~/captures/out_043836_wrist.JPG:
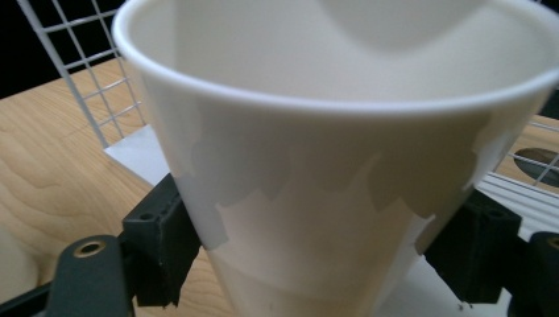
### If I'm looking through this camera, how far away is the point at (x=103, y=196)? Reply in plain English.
Judging by eye, the point at (x=103, y=196) is 232 millimetres from the camera.

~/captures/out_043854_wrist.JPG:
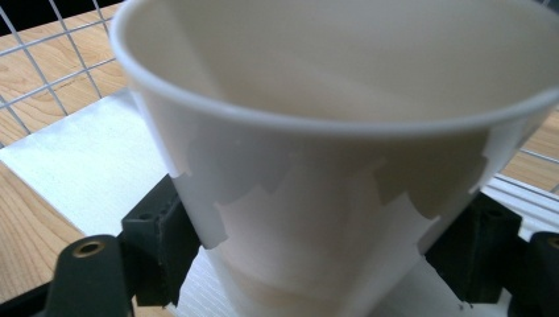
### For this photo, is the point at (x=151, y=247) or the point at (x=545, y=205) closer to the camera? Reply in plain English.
Comparing how far the point at (x=151, y=247) and the point at (x=545, y=205) are from the camera, the nearer is the point at (x=151, y=247).

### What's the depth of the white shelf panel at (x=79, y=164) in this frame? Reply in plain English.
Looking through the camera, the white shelf panel at (x=79, y=164) is about 166 millimetres away.

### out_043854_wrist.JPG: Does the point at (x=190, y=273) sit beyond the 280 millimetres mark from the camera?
no

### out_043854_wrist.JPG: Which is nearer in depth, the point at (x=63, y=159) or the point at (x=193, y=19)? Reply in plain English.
Between the point at (x=63, y=159) and the point at (x=193, y=19), the one closer to the camera is the point at (x=193, y=19).

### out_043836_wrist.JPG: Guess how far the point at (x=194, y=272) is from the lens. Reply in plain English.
The point at (x=194, y=272) is at a depth of 181 millimetres.

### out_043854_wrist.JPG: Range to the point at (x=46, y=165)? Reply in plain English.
The point at (x=46, y=165) lies at roughly 165 millimetres from the camera.

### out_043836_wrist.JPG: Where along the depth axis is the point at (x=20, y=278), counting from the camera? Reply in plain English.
The picture puts the point at (x=20, y=278) at a depth of 163 millimetres.

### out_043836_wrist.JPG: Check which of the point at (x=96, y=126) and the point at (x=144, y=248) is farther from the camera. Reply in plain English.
Of the point at (x=96, y=126) and the point at (x=144, y=248), the one with the larger depth is the point at (x=96, y=126).

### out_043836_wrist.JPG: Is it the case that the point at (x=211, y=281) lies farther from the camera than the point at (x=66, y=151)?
no

